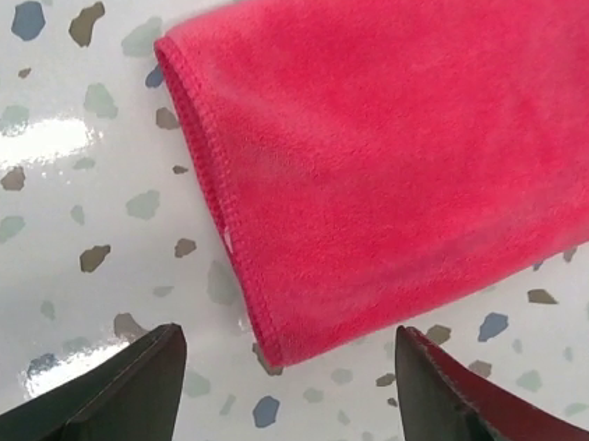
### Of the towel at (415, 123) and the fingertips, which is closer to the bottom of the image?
the fingertips

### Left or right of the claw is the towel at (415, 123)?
right

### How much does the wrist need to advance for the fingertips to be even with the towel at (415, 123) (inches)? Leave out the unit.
4.8

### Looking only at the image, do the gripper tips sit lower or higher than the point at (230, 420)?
higher

